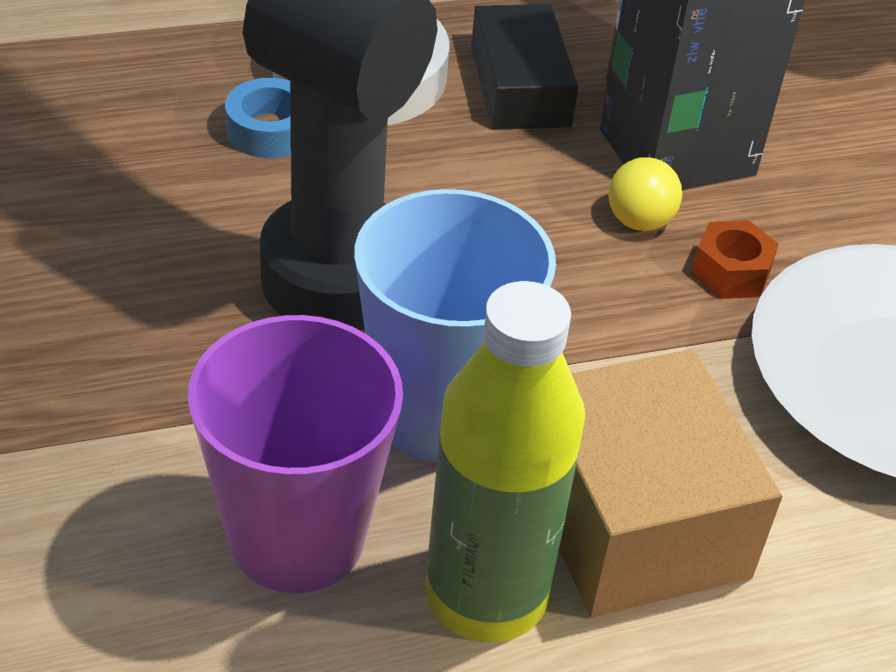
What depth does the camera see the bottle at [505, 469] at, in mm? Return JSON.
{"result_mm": 546}
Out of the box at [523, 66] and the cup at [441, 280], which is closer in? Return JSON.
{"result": "cup"}
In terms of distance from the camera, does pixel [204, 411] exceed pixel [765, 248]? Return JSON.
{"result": false}
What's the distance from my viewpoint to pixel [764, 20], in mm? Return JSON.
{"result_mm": 775}
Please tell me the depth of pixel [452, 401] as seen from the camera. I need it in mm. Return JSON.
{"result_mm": 553}
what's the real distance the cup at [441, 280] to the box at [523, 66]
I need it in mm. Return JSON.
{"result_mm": 218}
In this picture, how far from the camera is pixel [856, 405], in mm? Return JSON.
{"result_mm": 732}
